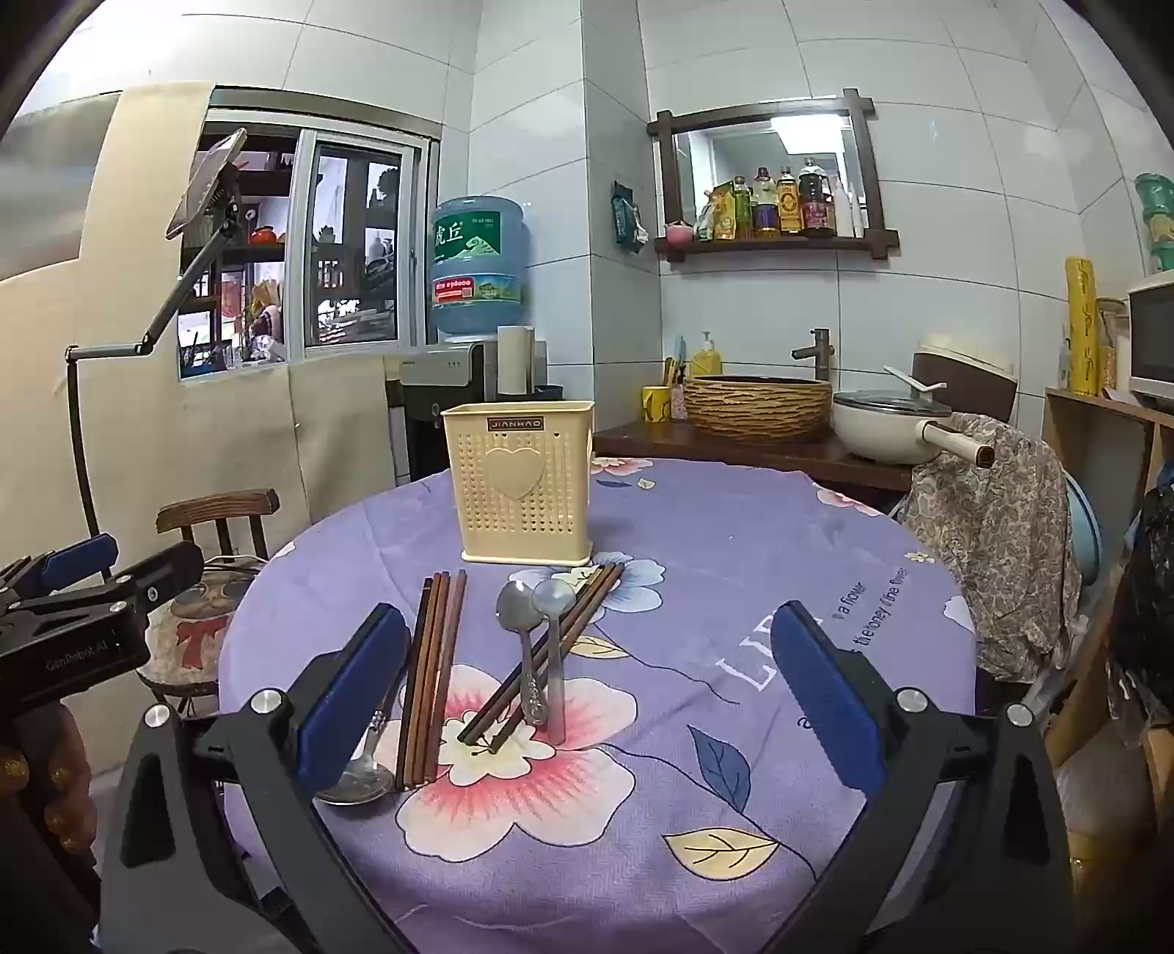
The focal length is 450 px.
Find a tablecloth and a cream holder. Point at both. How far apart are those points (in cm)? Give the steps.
Tablecloth: at (734, 573), depth ≈ 40.2 cm
Cream holder: at (518, 481), depth ≈ 42.2 cm
Gap across the image ≈ 22.1 cm
Depth gap = 42.2 − 40.2 = 2.0 cm
Distance = √(gap across the image² + depth gap²) = √(22.1² + 2.0²) = 22.2 cm
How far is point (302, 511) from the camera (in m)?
1.020
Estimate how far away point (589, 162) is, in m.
1.032
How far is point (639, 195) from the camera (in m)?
1.250
